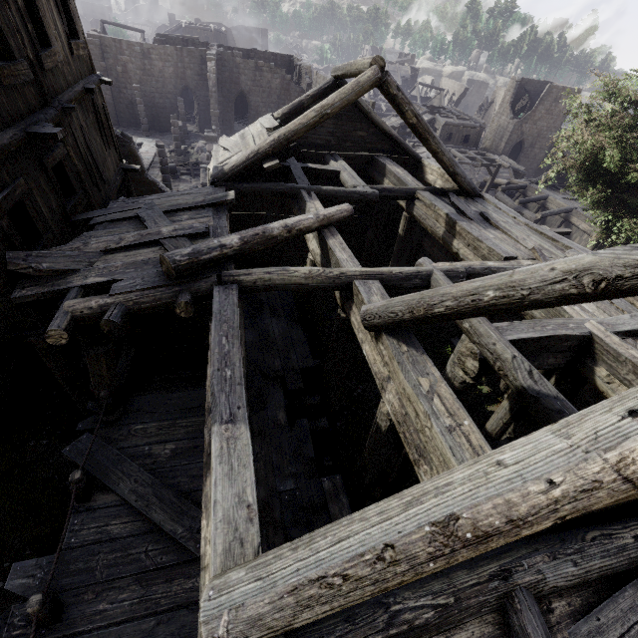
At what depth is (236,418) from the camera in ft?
11.6

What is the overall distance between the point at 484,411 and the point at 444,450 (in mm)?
8488

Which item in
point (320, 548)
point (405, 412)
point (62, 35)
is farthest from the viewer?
point (62, 35)

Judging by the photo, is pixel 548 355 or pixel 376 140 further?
pixel 376 140

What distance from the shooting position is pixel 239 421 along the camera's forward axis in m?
3.52

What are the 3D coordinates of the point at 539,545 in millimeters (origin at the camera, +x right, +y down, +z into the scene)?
(1948, 2001, 2814)

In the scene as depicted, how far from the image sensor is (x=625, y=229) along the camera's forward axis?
1315cm

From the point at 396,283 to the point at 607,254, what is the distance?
3633mm

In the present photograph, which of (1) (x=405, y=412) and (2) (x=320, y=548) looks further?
(1) (x=405, y=412)

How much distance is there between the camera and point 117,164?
39.4 feet

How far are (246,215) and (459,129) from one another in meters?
35.2

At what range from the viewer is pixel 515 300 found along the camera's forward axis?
3.31 m

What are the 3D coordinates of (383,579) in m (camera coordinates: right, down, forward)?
(0.37, 1.52, 1.85)

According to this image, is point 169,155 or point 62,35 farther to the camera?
point 169,155

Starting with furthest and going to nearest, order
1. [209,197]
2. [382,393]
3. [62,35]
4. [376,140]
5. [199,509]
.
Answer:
[376,140]
[62,35]
[209,197]
[199,509]
[382,393]

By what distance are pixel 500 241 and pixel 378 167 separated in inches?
266

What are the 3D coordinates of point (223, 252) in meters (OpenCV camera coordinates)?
(-1.65, -1.15, 5.54)

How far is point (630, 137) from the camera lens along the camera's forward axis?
1320cm

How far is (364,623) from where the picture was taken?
2268 millimetres

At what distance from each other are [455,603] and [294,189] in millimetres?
9278

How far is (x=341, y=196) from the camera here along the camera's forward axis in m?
9.75

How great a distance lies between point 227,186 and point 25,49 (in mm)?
4726

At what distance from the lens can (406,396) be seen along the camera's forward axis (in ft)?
14.0
